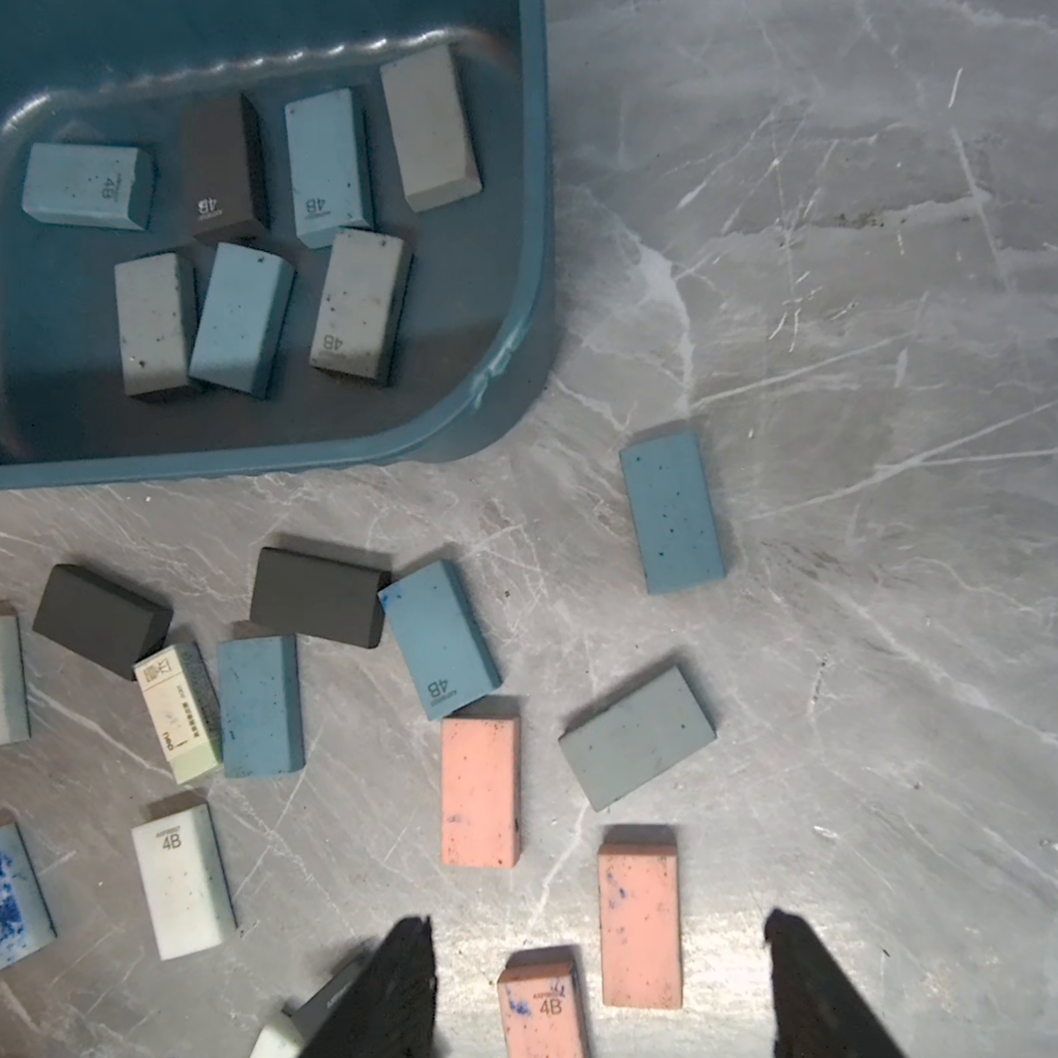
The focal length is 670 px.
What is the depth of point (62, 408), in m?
0.250
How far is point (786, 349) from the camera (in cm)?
21.6
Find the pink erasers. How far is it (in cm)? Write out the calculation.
Position in the image: (478, 792)
Edge pixels: (441, 793), (516, 793)
Size in pixels = 516 - 441 = 75 px
True size ≈ 2.5 cm
Distance from the camera = focal length · true size / size in pixels = 670 · 2.5 / 75 = 22.3 cm
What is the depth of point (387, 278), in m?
0.223
